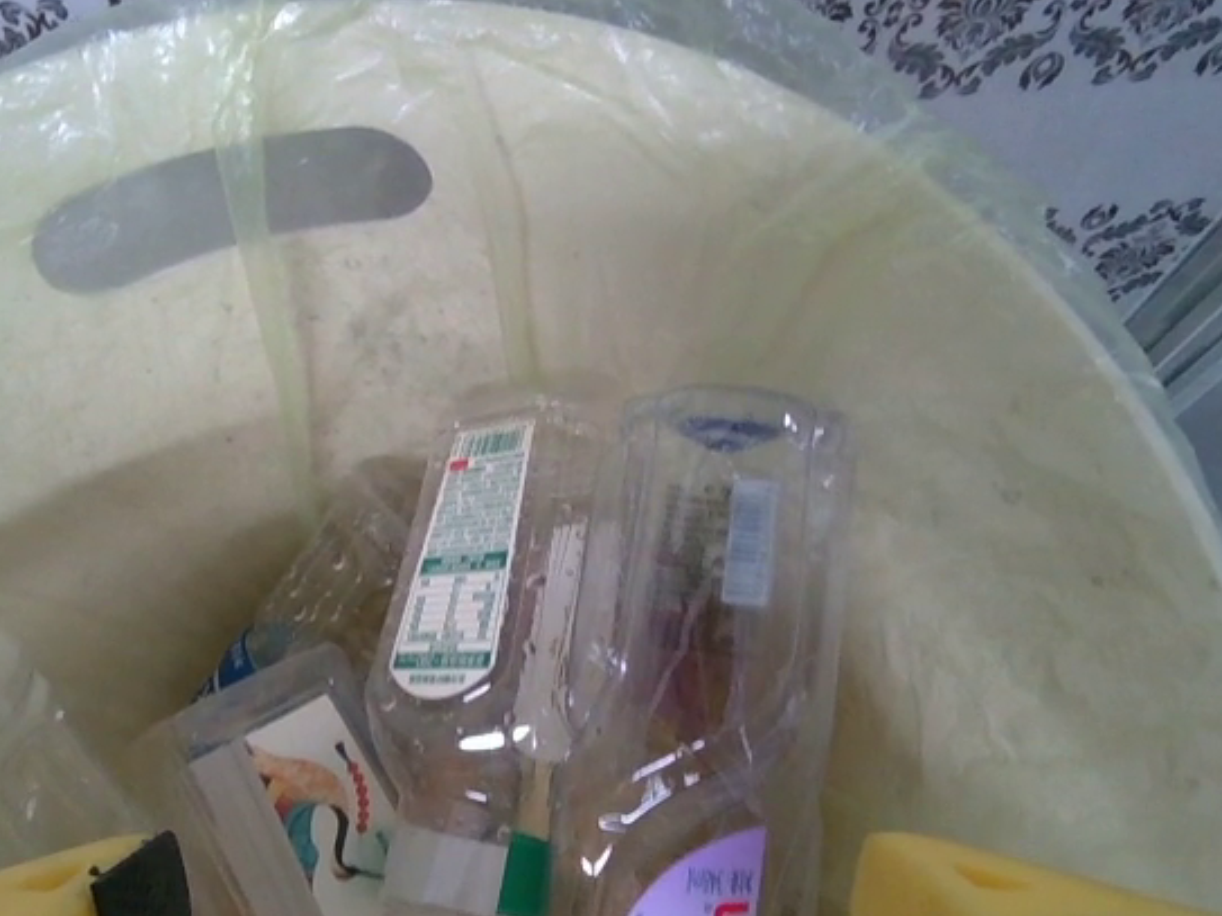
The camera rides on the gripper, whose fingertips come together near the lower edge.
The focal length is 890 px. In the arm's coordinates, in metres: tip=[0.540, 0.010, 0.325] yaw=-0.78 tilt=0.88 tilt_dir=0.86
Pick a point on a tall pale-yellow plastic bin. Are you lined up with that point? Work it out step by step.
Tall pale-yellow plastic bin: at (1054, 559)
Going straight down, the gripper lands at: (560, 911)
Gap right in the image ≈ 0.083 m
Gap up in the image ≈ 0.048 m
Image right, in the arm's axes = (cos(yaw), sin(yaw)) = (cos(-0.78), sin(-0.78)) = (0.711, -0.703)
Image up, in the arm's axes = (-sin(yaw), cos(yaw)) = (0.703, 0.711)
Move = gap right · image right + gap up · image up = 0.083 · (0.711, -0.703) + 0.048 · (0.703, 0.711) = (0.093, -0.024) m
New position = tip + move = (0.540, 0.010) + (0.093, -0.024) = (0.633, -0.014) m
Length of the move = √(0.093² + (-0.024)²) = 0.096 m
Lined up (within 0.02 m)? 0.096 ≥ 0.02, so no
